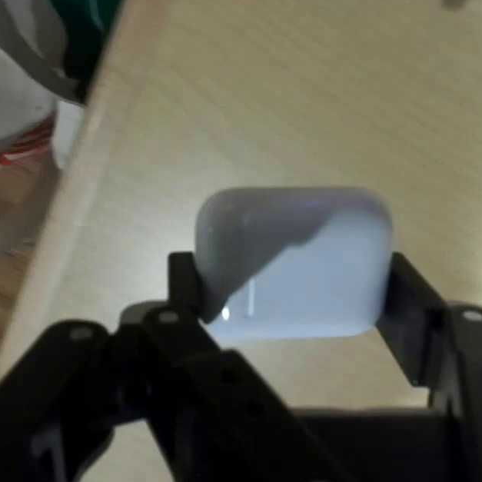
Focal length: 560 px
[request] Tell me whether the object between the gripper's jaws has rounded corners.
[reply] Yes, it does.
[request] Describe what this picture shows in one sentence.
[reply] A black robotic gripper is positioned around a small, glossy white object with rounded corners, above a light wood-coloured surface.
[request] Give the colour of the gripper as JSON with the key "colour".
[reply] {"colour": "black"}
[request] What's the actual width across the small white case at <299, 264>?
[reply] 2.1 inches.
